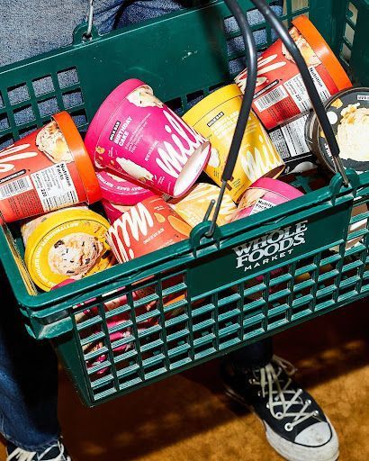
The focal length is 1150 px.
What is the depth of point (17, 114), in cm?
109.3
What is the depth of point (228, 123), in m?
1.071
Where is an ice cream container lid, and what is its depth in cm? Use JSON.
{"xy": [79, 156], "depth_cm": 103.1}
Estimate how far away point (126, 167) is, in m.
1.043
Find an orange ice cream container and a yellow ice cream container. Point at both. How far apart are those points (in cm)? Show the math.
Orange ice cream container: at (288, 76), depth: about 108.9 cm
Yellow ice cream container: at (221, 136), depth: about 107.4 cm
Offset across the image: about 8.5 cm
Depth offset = 108.9 - 107.4 = 1.5 cm
Distance = sqrt(offset across the image^2 + depth offset^2) = sqrt(8.5^2 + 1.5^2) = 8.6 cm
